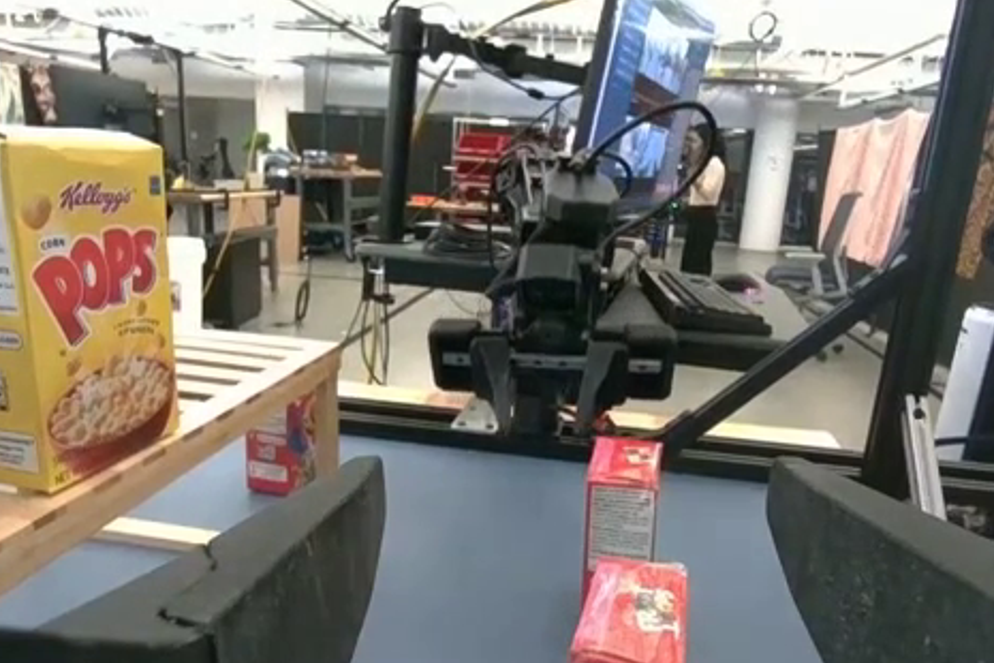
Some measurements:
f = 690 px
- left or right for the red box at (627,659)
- right
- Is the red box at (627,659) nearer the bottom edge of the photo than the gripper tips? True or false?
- true
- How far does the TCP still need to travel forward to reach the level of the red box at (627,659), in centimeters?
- roughly 10.5 centimeters
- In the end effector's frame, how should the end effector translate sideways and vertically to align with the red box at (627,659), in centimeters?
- right 3.0 centimeters / down 13.3 centimeters
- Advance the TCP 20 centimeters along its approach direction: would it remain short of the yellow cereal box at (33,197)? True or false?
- false
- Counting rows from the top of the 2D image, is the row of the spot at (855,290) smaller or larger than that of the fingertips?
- smaller
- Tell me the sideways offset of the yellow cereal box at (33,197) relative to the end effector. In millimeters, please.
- left 168 millimeters
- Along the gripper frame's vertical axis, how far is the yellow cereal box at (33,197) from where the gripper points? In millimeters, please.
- up 31 millimeters
